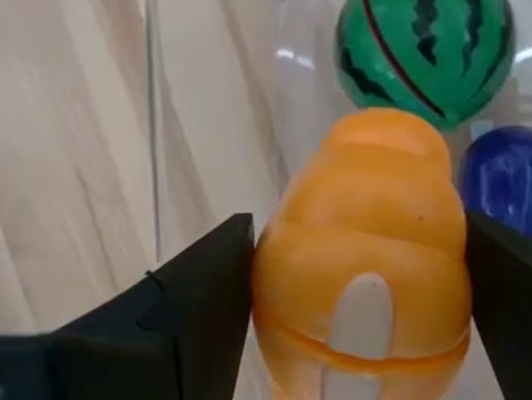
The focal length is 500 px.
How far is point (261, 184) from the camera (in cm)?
23.9
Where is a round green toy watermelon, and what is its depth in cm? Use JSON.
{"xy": [424, 22], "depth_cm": 14.9}
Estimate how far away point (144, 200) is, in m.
0.261
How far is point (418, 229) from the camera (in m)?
0.086
